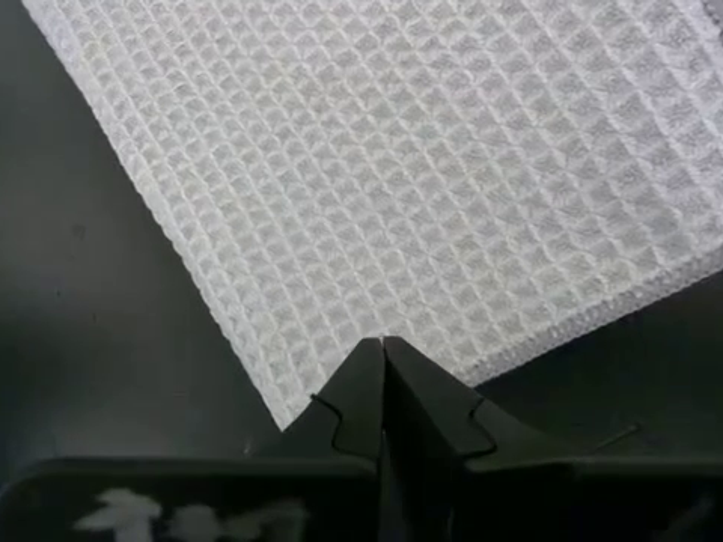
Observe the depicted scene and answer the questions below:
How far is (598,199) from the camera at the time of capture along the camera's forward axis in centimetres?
13.1

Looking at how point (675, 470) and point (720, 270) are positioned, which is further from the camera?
point (720, 270)

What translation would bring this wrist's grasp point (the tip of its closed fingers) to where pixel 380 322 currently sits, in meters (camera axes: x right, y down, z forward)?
(0.002, -0.003, 0.042)

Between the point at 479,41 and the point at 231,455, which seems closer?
the point at 479,41

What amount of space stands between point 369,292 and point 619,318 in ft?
0.237

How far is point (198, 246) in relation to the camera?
0.561 ft

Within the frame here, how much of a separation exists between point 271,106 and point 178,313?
0.089 m

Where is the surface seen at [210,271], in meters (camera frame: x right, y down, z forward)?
(-0.054, 0.000, 0.170)

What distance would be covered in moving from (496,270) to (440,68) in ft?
0.198

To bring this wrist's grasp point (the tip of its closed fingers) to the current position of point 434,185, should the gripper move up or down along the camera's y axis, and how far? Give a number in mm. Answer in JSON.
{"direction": "up", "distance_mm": 44}

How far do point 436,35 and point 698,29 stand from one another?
6.3 cm

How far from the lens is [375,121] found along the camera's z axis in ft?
0.496

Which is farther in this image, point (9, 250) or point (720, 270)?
point (9, 250)

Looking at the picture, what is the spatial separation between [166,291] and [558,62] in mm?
157

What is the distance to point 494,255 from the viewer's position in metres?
0.141

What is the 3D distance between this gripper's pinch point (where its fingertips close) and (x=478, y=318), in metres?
0.045

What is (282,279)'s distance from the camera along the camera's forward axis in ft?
0.531

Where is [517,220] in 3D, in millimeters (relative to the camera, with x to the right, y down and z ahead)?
(43, -14, 139)

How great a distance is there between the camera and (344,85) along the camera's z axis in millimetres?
154

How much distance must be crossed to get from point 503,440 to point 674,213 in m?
0.094

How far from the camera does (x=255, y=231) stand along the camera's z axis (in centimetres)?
16.5

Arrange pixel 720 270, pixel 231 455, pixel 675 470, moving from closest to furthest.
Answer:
pixel 675 470 → pixel 720 270 → pixel 231 455

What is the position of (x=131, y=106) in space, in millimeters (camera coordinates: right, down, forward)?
(-86, -62, 177)

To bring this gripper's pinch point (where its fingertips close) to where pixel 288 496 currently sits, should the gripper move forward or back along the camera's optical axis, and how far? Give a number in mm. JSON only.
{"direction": "back", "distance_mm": 75}

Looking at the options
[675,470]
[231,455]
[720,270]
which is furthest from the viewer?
[231,455]

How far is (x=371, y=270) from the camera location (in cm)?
15.3

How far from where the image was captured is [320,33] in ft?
0.511
